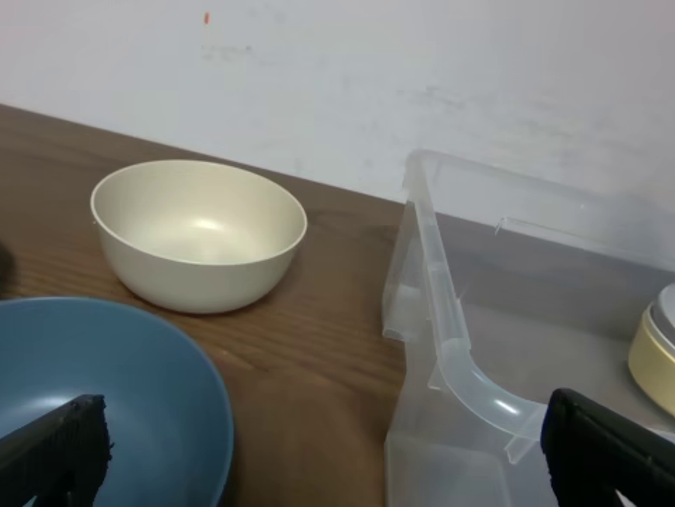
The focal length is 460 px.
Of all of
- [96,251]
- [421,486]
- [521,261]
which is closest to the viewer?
[421,486]

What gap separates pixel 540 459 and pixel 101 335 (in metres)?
0.248

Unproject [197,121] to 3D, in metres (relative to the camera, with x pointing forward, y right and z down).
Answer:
(0.579, -0.181, -0.169)

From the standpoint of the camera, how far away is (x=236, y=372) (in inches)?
12.22

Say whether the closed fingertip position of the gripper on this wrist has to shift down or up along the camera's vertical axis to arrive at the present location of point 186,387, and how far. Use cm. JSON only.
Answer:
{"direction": "down", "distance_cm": 4.0}

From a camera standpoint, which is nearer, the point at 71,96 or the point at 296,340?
the point at 296,340

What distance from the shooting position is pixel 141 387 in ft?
0.851

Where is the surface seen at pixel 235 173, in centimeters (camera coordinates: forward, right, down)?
(42.6, -9.6, -7.5)

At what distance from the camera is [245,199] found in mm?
429

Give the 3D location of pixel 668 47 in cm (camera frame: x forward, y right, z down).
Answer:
(50.4, 35.6, -22.2)

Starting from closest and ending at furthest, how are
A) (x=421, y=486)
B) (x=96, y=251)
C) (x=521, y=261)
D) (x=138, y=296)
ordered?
(x=421, y=486) → (x=138, y=296) → (x=96, y=251) → (x=521, y=261)

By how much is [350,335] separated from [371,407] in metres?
0.070

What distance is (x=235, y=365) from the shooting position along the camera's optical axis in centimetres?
31.6

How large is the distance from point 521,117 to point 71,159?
52.6 centimetres

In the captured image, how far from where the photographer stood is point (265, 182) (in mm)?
419

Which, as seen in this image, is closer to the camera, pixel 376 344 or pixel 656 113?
pixel 376 344

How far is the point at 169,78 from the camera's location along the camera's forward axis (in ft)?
1.818

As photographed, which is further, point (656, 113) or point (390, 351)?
point (656, 113)

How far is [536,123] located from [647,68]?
122 millimetres

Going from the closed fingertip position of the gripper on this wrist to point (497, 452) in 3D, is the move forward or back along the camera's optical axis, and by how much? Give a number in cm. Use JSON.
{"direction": "forward", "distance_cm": 9.1}

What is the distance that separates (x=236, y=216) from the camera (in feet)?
1.423

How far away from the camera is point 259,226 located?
0.425 meters

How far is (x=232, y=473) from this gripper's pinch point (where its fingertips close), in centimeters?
18.7

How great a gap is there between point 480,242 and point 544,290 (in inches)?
3.29

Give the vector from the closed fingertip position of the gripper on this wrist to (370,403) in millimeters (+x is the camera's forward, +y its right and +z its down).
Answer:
(222, 28, 70)

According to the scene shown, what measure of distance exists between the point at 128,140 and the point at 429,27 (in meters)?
0.395

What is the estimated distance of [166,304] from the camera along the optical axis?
33.0cm
